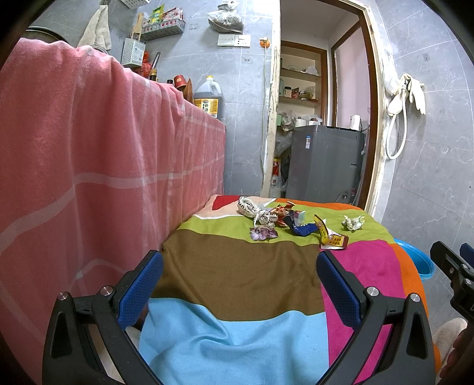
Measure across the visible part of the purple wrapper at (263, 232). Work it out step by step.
Real size ≈ 4.8 cm
Edge pixels: (250, 234), (276, 231)
Apparent size = sqrt((276 - 250)^2 + (234 - 231)^2) = 26 px
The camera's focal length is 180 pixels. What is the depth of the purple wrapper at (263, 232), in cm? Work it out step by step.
Distance from the camera = focal length * real size / apparent size = 180 * 4.8 / 26 = 33.2 cm
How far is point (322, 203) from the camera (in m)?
0.538
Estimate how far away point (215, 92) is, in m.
0.736
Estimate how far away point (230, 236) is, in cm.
30.2
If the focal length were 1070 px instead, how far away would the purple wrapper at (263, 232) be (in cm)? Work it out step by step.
Distance from the camera = focal length * real size / apparent size = 1070 * 4.8 / 26 = 197.5 cm
